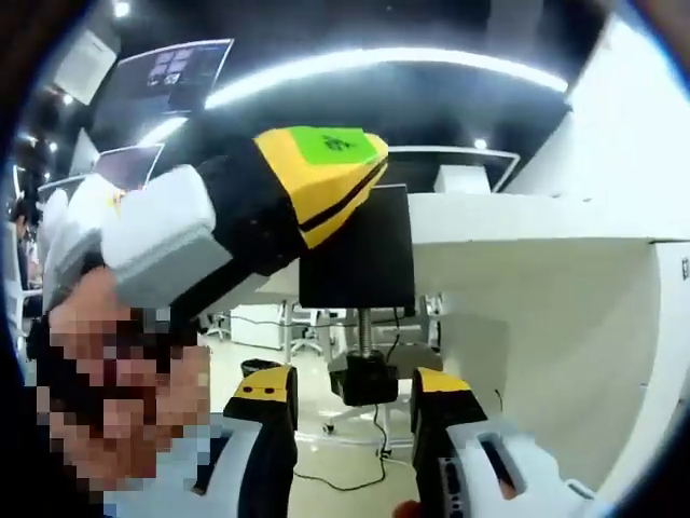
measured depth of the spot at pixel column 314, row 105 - 227 cm.
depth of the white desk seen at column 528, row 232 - 9 cm.
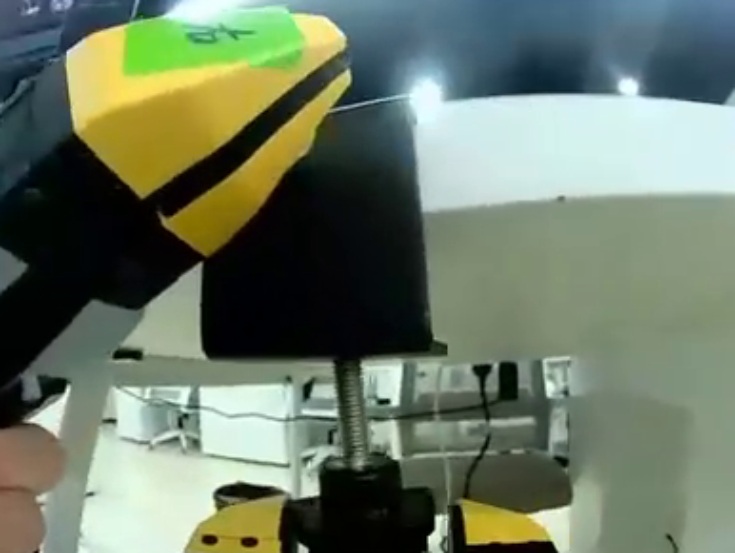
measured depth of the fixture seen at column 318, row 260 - 8 cm.
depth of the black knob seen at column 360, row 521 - 8 cm.
